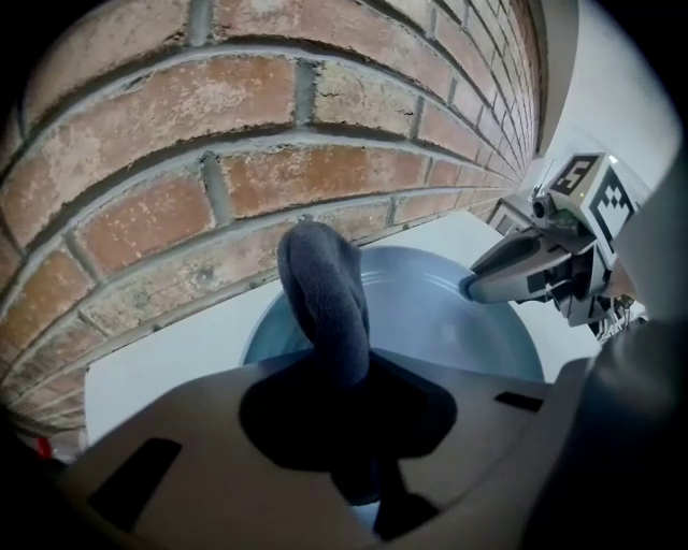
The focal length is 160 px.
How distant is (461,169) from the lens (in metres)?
0.24

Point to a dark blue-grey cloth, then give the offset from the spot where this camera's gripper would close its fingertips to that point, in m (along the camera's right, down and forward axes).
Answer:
(326, 300), offset (-0.017, -0.039, -0.026)

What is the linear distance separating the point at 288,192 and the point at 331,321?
101 millimetres

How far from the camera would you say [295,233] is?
0.10 m

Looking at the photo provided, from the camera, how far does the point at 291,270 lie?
0.307 feet

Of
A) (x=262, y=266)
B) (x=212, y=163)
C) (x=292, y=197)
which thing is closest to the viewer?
(x=212, y=163)

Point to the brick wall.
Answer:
[215, 128]

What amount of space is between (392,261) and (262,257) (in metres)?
0.14

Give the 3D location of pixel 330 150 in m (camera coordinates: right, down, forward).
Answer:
(-0.010, -0.095, 0.110)

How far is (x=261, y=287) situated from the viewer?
6.21 inches

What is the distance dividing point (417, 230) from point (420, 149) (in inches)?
5.43

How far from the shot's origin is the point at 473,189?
344 mm

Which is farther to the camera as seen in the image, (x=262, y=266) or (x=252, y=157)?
(x=262, y=266)

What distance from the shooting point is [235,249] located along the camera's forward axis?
12.0cm

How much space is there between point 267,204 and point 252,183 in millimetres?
20

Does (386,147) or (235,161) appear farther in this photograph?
(386,147)

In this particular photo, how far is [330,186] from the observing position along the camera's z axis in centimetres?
13.3

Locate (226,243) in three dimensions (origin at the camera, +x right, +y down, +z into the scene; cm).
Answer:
(-9.2, -2.3, 11.1)

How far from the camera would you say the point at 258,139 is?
0.255ft
